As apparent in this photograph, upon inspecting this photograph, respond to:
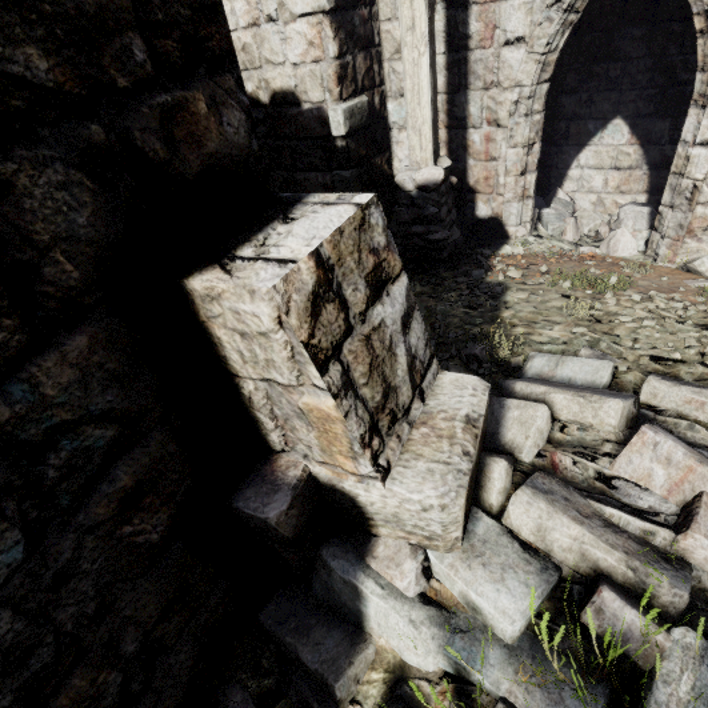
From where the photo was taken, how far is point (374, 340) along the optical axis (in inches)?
69.9

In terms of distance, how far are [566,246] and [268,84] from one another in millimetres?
4606

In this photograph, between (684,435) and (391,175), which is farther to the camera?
(391,175)

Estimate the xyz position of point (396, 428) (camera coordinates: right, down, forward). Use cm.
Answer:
(19, 34, 191)

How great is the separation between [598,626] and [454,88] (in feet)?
19.5

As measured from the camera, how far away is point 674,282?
467 centimetres

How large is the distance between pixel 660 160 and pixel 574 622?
8377 millimetres

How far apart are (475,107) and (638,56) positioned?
349 centimetres

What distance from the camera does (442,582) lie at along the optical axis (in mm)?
1948

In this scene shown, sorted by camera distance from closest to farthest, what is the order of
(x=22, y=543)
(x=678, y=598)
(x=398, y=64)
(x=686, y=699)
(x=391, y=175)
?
(x=22, y=543)
(x=686, y=699)
(x=678, y=598)
(x=398, y=64)
(x=391, y=175)

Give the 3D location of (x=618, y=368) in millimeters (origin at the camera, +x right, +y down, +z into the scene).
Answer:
(2029, 119, 3276)

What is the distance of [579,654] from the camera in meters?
1.53

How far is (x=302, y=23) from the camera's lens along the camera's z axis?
4.99 meters

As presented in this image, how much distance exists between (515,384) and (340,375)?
1.76 m

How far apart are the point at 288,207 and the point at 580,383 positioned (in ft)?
7.95

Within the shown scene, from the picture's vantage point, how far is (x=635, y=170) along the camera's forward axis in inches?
302

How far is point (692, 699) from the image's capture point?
1.36 m

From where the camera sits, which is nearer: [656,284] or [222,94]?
[222,94]

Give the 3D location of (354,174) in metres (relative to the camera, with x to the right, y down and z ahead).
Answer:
(0.00, -2.40, 5.82)

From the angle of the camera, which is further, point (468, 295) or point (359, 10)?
point (359, 10)

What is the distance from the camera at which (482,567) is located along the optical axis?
73.2 inches

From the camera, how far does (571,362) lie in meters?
3.24

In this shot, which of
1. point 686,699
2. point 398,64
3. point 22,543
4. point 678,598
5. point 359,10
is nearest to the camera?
point 22,543
